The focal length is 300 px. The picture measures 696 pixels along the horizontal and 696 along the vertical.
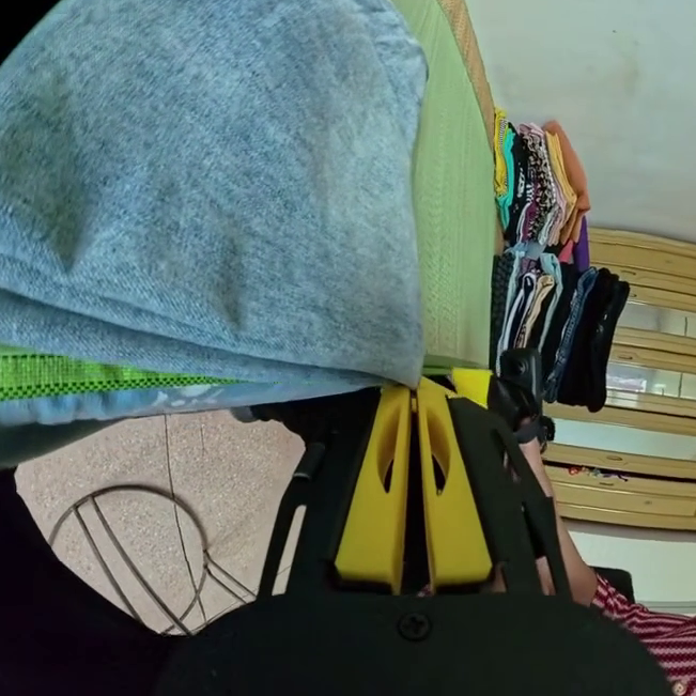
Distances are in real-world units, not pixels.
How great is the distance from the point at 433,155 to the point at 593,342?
0.679 meters

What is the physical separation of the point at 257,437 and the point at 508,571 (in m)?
0.858

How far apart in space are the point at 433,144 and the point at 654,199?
1.446 meters

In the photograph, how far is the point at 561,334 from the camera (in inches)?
28.79

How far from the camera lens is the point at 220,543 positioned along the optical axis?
27.58 inches

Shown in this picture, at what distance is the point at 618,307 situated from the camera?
0.619 meters

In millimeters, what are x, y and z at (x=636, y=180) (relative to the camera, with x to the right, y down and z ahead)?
(1199, -844, 826)

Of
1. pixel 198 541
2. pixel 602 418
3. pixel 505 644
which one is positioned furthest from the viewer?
pixel 602 418

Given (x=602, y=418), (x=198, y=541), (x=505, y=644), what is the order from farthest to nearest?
(x=602, y=418), (x=198, y=541), (x=505, y=644)

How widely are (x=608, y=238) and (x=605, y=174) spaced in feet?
1.815

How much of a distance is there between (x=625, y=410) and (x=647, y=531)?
84.8cm

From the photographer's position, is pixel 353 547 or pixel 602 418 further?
pixel 602 418

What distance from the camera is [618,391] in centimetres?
124.2

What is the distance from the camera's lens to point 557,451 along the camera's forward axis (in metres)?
1.396

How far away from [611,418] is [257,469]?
1.822 m

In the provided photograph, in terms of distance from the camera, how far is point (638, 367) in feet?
3.870

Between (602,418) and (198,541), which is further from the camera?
(602,418)

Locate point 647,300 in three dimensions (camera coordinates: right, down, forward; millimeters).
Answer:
(1645, -360, 1141)

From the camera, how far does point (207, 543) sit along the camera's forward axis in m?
0.669

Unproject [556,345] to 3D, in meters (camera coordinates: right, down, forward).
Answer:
(0.602, -0.026, 0.741)

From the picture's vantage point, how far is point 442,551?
0.056 meters

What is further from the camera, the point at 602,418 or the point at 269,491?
the point at 602,418

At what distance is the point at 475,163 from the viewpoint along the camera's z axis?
1.982ft
